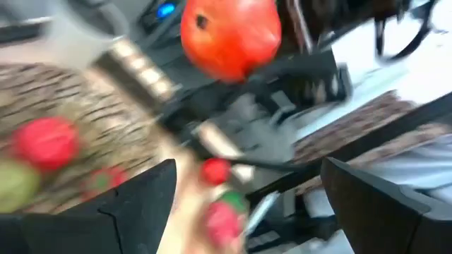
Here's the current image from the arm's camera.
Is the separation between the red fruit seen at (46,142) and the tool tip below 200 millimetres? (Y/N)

N

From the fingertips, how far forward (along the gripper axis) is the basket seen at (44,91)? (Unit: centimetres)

28.3 centimetres

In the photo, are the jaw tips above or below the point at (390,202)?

above

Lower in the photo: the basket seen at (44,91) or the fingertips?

the fingertips

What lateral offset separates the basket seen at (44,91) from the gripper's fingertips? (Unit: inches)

12.6 inches left

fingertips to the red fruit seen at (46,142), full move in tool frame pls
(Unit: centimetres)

27.8 centimetres left, then 7.6 centimetres down, then 20.8 centimetres forward

